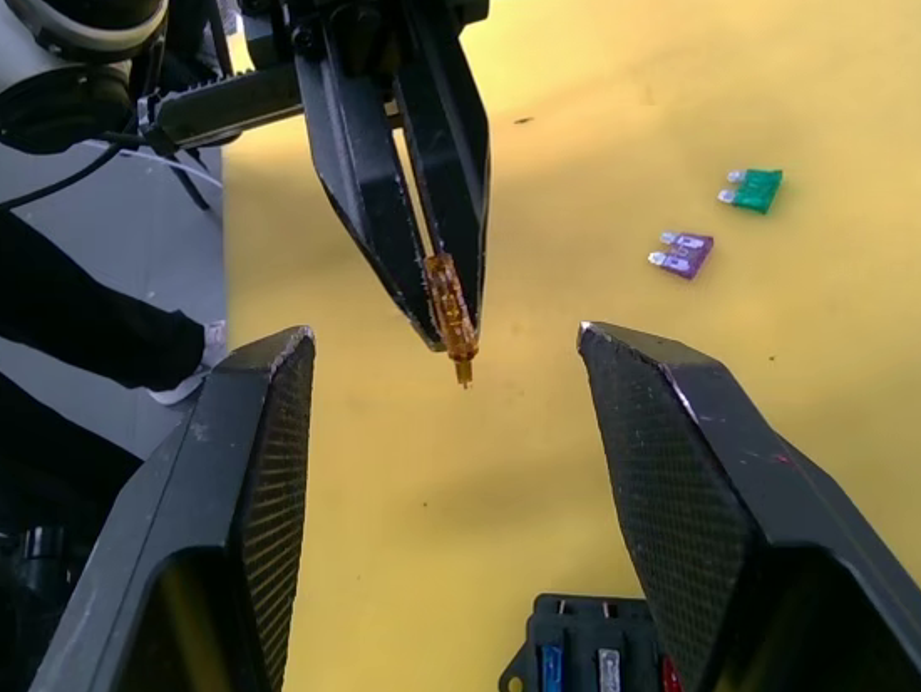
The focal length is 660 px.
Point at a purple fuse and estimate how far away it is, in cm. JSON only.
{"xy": [685, 253], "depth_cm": 24.4}
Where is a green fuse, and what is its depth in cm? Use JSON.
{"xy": [754, 190], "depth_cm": 24.8}
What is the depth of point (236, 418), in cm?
6.9
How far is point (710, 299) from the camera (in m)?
0.235
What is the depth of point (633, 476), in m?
0.083
